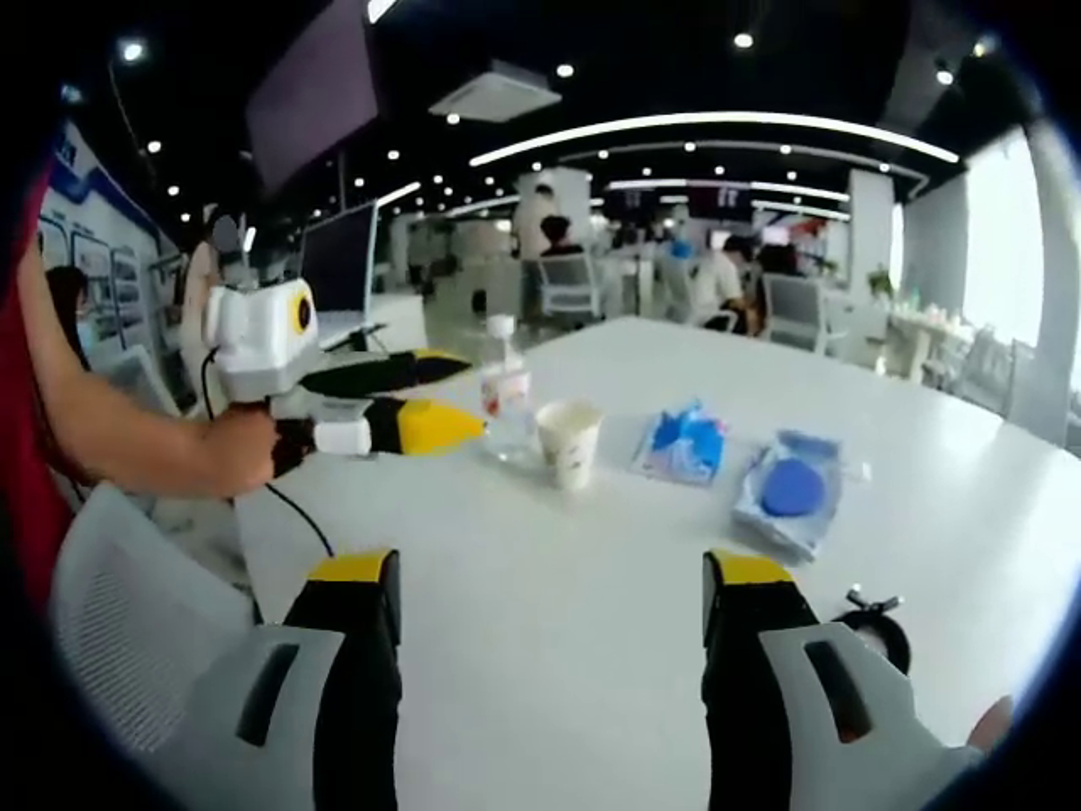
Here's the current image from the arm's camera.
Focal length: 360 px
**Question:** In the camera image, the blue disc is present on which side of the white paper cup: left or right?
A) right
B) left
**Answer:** A)

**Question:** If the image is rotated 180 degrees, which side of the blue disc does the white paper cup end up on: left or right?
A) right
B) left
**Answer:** A)

